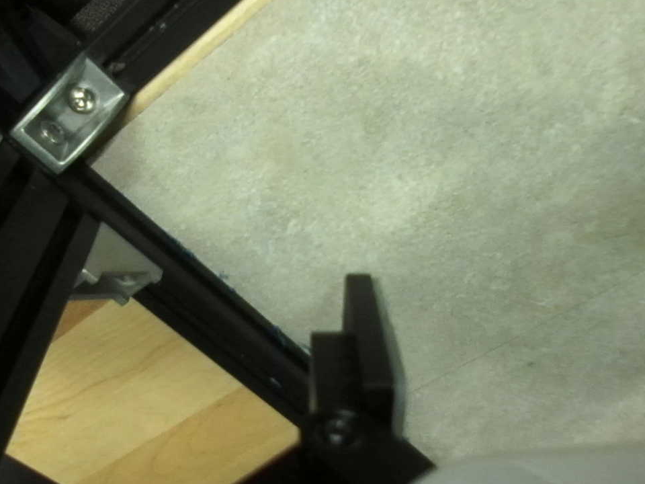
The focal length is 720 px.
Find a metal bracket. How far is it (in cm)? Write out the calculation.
Pixel: (79, 103)
Edges: (34, 154), (107, 74)
Span in the image = sqrt((107 - 34)**2 + (154 - 74)**2) = 108 px
True span ~ 3.4 cm
Distance = focal length * true span / span in the image = 720 * 3.4 / 108 = 22.7 cm
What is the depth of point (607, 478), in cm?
7.8
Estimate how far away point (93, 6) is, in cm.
110.7
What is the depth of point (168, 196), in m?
0.26
